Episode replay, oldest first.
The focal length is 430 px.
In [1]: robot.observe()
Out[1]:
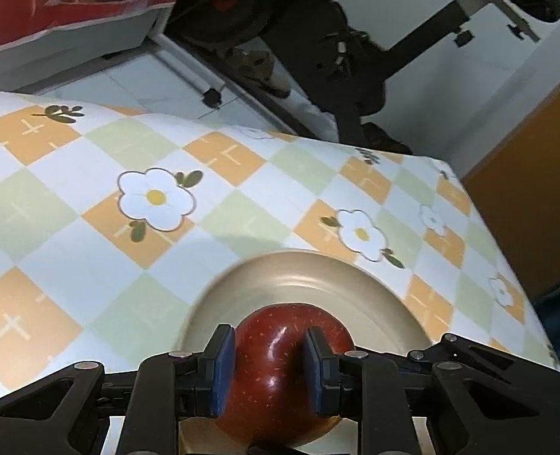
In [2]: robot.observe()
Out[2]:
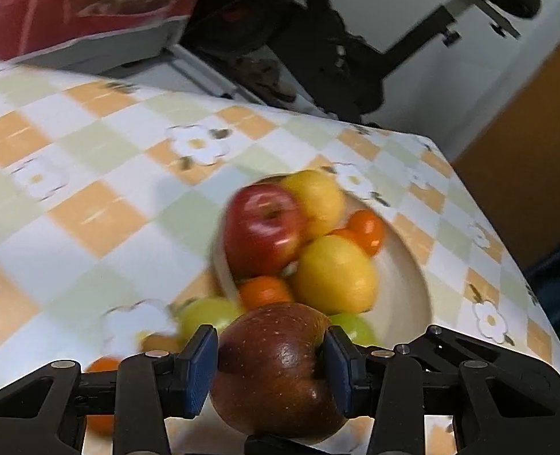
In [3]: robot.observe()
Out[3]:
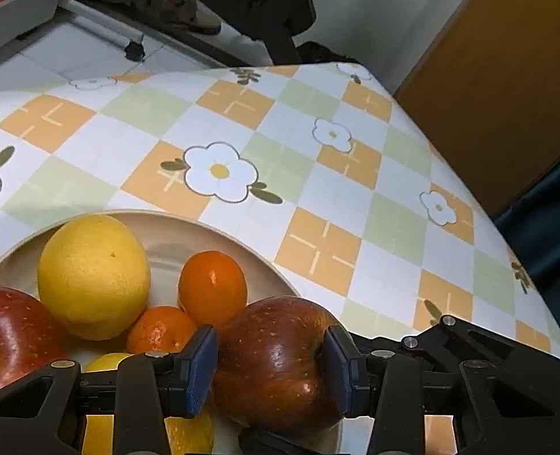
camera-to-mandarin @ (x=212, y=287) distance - 21 cm
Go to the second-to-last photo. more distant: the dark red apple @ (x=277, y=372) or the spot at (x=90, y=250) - The spot at (x=90, y=250)
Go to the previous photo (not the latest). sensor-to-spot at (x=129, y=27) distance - 101 cm
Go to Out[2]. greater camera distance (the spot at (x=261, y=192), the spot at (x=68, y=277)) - The spot at (x=261, y=192)
